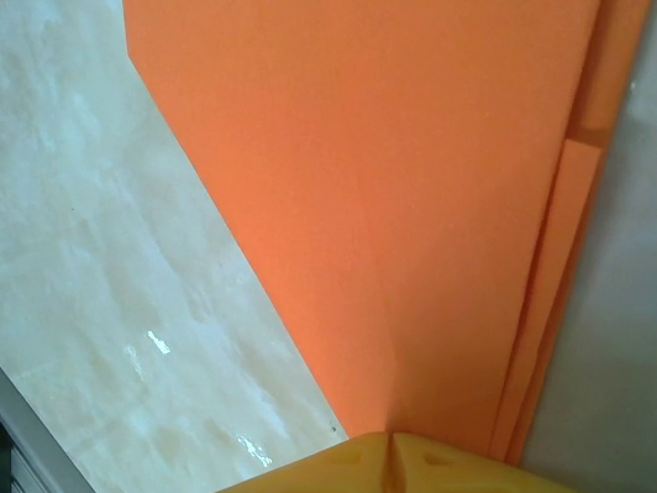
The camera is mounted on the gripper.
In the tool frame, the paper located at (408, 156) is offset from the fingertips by 0.1 centimetres right, 5.7 centimetres up and 0.2 centimetres forward.
